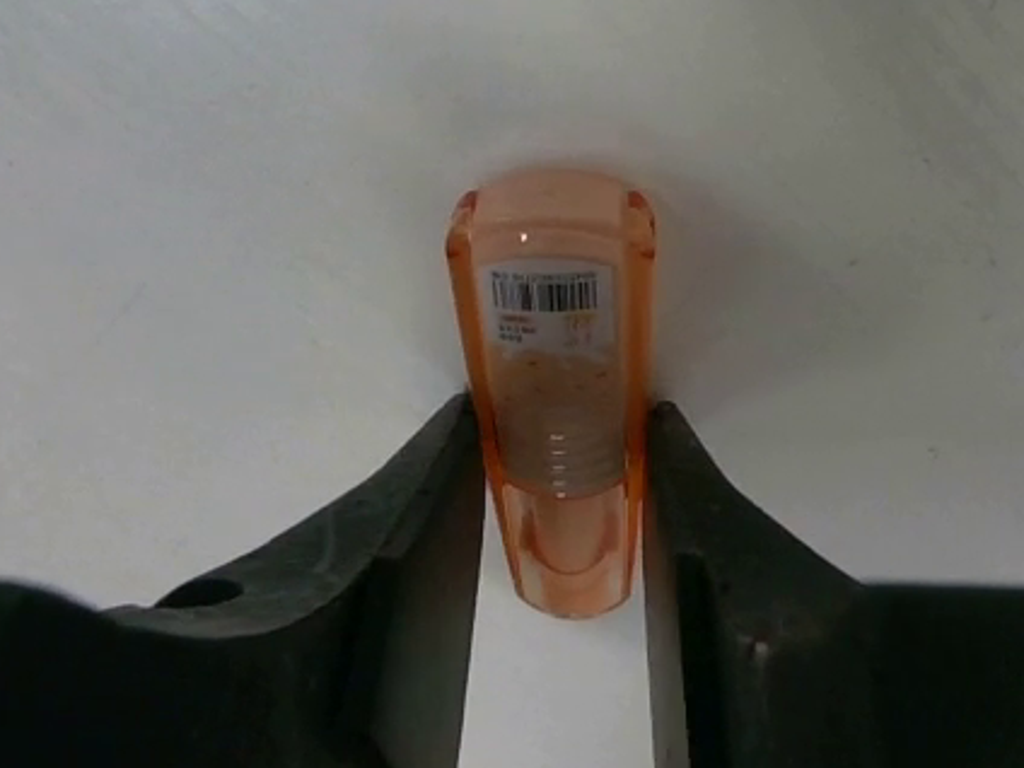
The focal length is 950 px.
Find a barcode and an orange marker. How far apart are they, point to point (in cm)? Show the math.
Barcode: pixel (518, 291), depth ≈ 11.8 cm
Orange marker: pixel (549, 249), depth ≈ 11.5 cm
Offset across the image ≈ 0.6 cm
Depth offset = 11.8 - 11.5 = 0.3 cm
Straight-line distance = √(offset across the image² + depth offset²) = √(0.6² + 0.3²) = 0.7 cm
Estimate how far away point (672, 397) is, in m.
0.147
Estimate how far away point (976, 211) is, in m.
0.125
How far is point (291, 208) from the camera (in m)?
0.129
